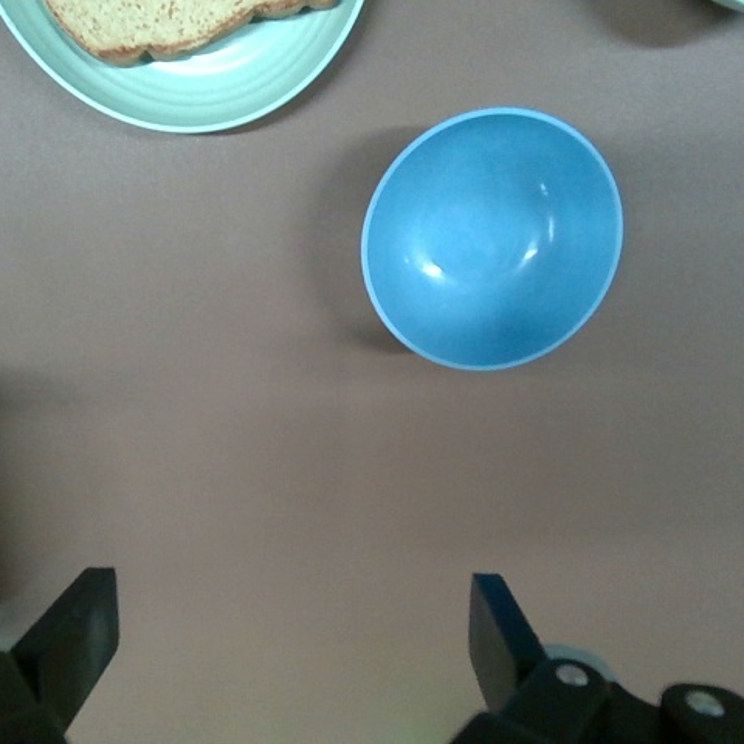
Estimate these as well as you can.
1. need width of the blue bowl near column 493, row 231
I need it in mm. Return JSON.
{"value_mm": 133}
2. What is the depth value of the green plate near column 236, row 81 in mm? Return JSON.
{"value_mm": 325}
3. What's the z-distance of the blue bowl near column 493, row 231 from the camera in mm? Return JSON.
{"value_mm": 356}
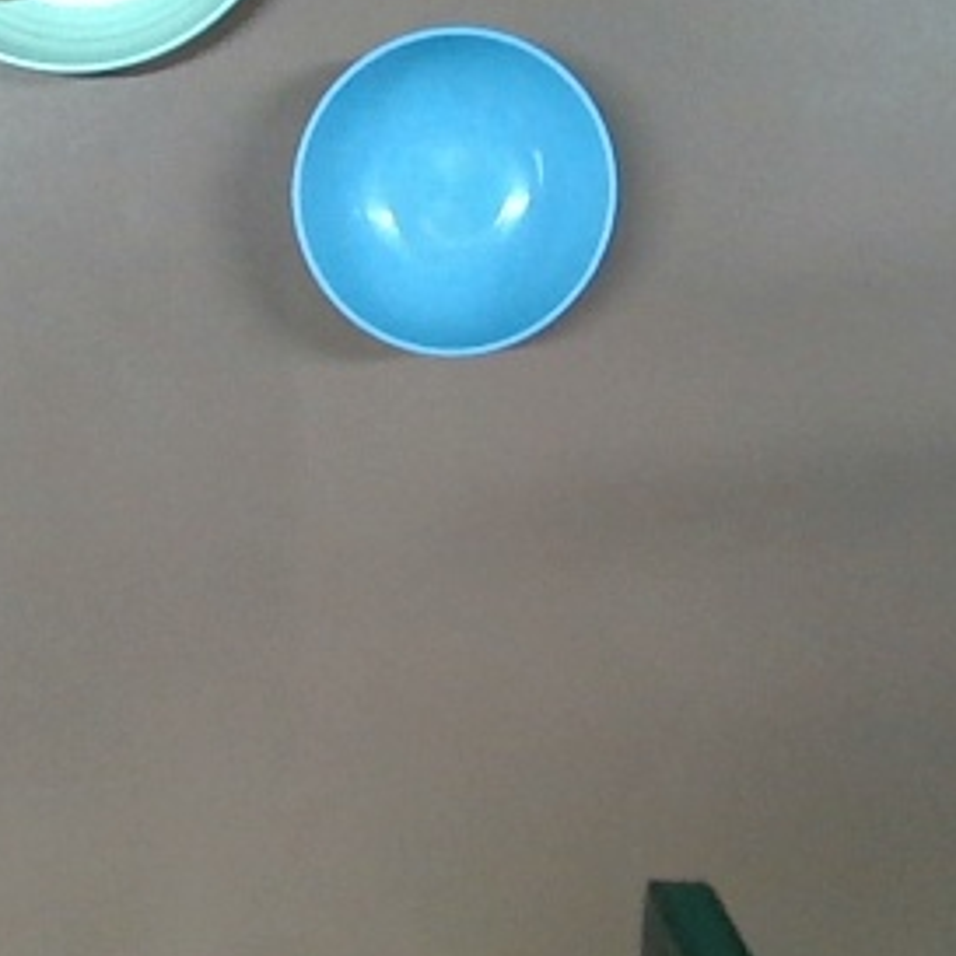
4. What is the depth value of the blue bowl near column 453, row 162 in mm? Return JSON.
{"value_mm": 610}
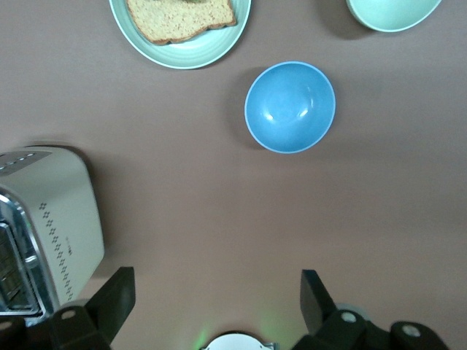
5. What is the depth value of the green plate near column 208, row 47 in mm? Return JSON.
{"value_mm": 432}
